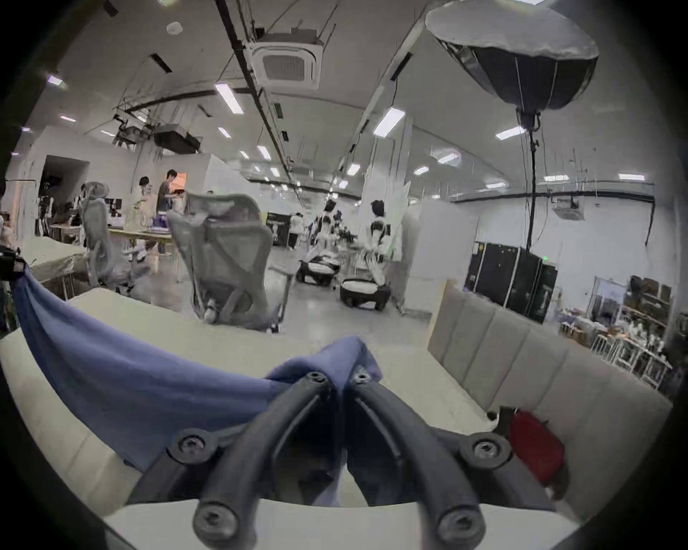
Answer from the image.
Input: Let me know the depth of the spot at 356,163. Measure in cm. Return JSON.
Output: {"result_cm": 621}
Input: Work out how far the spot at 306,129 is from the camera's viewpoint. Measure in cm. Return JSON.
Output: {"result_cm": 586}
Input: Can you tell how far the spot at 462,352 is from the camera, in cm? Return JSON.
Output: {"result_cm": 69}
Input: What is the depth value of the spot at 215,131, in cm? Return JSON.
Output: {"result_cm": 490}
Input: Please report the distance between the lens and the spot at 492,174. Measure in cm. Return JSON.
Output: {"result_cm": 580}
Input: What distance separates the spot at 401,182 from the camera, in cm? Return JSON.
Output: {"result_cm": 539}
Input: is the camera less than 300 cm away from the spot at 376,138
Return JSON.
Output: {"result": false}
